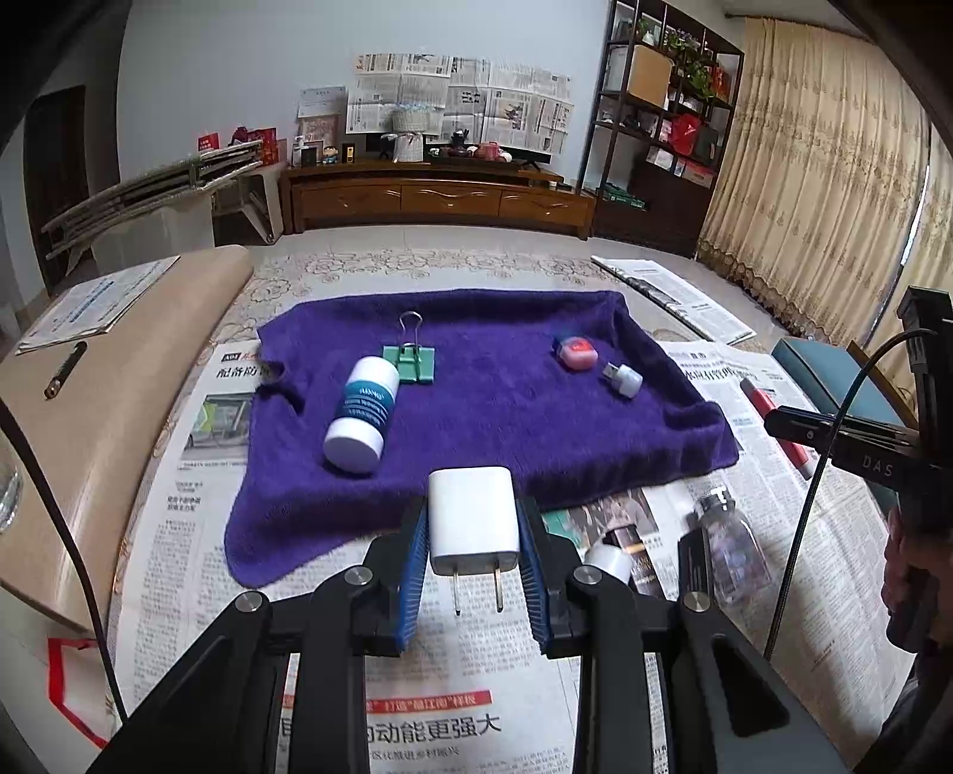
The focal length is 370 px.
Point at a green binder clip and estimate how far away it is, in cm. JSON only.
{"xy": [411, 358], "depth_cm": 28.2}
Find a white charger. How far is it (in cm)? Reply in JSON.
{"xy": [471, 503], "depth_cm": 10.6}
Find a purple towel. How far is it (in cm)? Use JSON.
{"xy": [501, 401], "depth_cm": 28.1}
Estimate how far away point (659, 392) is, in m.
0.31
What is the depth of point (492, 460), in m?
0.24
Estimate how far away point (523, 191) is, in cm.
180.0
